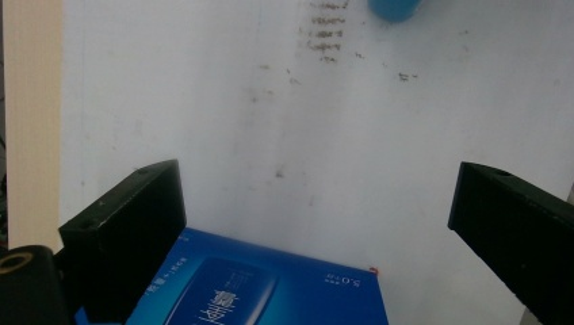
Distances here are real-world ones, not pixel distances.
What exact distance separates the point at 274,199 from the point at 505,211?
23.1 centimetres

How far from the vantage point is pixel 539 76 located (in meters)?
0.243

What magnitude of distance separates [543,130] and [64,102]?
46.2 centimetres

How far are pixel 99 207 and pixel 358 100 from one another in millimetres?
235

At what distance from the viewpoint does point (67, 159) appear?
32.2 centimetres

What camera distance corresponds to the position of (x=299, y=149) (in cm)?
28.2

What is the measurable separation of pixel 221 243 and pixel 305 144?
5.09 inches

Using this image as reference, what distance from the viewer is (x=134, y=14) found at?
28.3cm

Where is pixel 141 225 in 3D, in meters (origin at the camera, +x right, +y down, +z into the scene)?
(-0.037, 0.016, 0.074)

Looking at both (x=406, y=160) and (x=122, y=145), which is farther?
(x=122, y=145)

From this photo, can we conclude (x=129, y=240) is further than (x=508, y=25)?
No

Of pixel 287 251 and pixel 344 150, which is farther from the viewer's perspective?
pixel 287 251

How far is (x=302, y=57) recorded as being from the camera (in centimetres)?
26.7

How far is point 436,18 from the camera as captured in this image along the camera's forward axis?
24.6 cm

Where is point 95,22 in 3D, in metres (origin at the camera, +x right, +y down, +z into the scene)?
(-0.191, -0.140, 0.291)

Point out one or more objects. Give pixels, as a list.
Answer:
- bottle (395, 7)

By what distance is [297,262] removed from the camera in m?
0.283

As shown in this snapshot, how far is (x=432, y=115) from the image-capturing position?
26.0 cm
